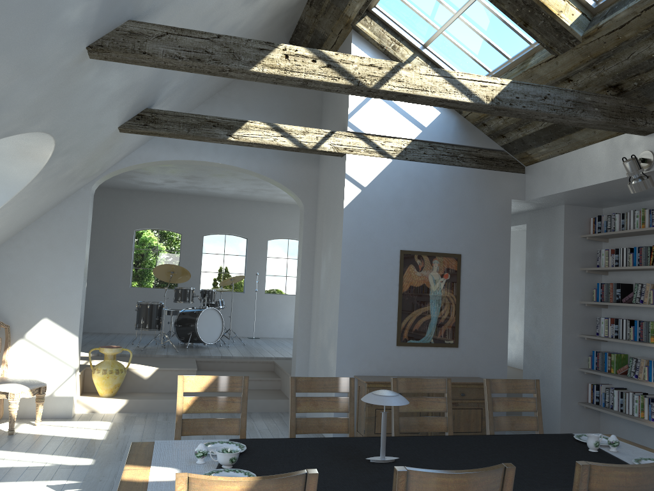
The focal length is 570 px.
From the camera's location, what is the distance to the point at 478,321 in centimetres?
643

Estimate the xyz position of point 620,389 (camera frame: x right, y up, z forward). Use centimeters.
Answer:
(329, -161, 635)

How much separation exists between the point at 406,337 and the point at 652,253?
271 centimetres

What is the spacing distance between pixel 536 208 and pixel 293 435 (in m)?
4.81

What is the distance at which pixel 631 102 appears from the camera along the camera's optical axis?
4741mm

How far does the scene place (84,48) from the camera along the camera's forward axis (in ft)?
12.1

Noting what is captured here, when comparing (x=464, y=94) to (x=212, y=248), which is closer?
(x=464, y=94)

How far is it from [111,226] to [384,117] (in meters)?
7.38

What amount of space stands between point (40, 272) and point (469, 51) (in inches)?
210

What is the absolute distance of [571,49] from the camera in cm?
469

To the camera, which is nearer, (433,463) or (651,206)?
(433,463)

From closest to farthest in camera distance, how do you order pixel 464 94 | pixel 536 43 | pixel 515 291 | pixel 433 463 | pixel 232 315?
pixel 433 463
pixel 464 94
pixel 536 43
pixel 515 291
pixel 232 315

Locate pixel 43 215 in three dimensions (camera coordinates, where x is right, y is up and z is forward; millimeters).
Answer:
(-3265, 350, 6530)

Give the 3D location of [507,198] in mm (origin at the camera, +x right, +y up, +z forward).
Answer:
(2109, 549, 6620)

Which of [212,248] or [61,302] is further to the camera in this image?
[212,248]

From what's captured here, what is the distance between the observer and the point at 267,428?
6475 mm

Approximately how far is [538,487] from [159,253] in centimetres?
1032

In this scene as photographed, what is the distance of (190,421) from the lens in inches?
144

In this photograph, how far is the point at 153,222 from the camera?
38.7 feet

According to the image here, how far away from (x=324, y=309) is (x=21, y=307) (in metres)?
3.43

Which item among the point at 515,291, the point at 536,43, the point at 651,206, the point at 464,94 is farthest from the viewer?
the point at 515,291

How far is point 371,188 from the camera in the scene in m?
6.20

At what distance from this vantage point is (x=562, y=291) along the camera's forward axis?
6728mm
